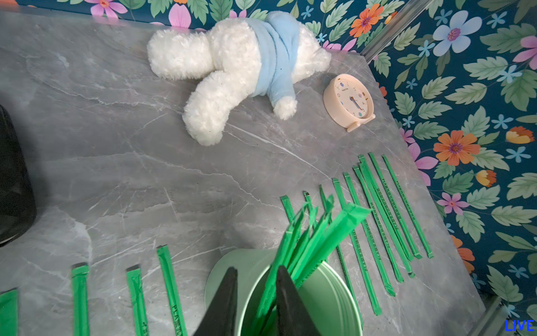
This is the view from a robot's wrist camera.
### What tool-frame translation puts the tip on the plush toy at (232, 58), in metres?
0.04m to the left, 0.10m up and 0.25m forward

